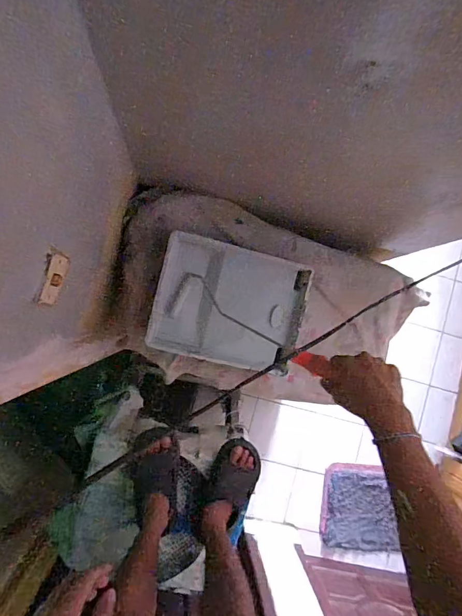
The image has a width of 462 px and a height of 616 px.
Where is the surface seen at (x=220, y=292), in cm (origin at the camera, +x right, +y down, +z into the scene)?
(-2.4, -3.8, 96.0)

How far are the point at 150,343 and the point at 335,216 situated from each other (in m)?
0.519

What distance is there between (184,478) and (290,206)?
71.8 centimetres

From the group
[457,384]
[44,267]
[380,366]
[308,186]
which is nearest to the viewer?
[380,366]

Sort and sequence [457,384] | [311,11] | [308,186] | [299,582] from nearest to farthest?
[311,11] < [308,186] < [299,582] < [457,384]

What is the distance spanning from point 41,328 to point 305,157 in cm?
65.2

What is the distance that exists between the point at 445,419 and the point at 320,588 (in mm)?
931

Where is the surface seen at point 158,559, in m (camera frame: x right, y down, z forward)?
(-0.170, 0.587, 0.939)

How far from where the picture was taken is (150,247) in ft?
3.318

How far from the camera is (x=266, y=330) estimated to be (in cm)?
95.2

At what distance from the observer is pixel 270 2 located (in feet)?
2.532

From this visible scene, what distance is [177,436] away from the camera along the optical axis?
104.9cm

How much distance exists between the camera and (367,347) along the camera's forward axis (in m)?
0.989

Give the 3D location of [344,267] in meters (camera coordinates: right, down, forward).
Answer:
(0.269, -0.097, 0.959)

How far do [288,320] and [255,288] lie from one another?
110 millimetres

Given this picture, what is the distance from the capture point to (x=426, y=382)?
200.5 centimetres

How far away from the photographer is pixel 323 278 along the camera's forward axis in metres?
0.954

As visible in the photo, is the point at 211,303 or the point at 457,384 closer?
the point at 211,303

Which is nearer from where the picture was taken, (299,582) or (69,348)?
(69,348)

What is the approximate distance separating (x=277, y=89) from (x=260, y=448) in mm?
1598

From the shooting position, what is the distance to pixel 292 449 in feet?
6.451

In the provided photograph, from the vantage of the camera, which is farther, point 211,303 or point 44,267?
point 211,303

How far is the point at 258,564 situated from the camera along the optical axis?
62.48 inches
